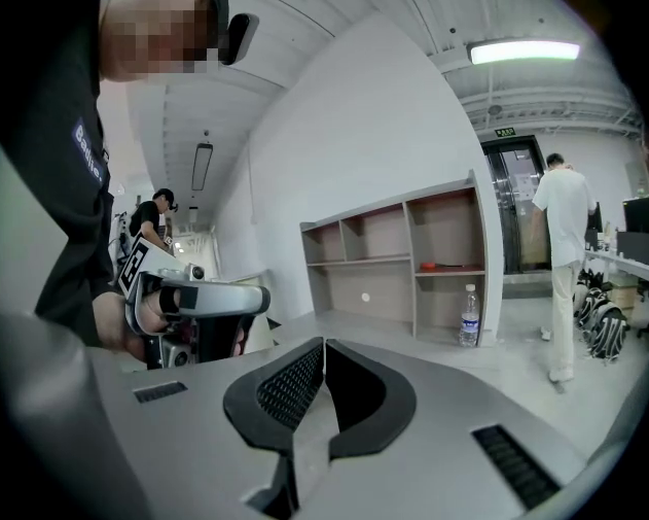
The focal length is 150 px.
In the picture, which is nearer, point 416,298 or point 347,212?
point 416,298

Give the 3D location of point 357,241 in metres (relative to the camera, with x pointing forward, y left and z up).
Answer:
(0.786, -0.169, 0.096)

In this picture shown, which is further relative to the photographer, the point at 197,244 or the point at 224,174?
the point at 197,244

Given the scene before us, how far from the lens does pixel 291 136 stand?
104.3 cm

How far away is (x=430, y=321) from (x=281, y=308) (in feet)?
4.35

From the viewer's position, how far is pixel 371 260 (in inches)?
24.59

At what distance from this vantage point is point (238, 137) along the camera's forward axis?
1.55 m

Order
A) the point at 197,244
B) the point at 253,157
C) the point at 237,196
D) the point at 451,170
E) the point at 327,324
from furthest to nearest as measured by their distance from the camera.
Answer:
the point at 197,244 → the point at 237,196 → the point at 253,157 → the point at 327,324 → the point at 451,170

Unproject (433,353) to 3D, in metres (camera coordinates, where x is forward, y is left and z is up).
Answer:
(0.416, -0.372, -0.318)

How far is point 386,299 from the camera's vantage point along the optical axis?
739 millimetres

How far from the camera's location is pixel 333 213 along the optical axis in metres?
0.89

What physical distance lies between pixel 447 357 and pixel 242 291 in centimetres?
61.1

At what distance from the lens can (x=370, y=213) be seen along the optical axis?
2.168 ft

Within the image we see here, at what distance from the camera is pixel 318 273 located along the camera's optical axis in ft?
3.21

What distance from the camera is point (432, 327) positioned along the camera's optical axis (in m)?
0.56

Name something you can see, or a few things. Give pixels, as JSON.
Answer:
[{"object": "clear plastic water bottle", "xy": [469, 316]}]

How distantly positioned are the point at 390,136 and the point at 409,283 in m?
0.69

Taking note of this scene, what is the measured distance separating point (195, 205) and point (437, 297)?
430.9 centimetres
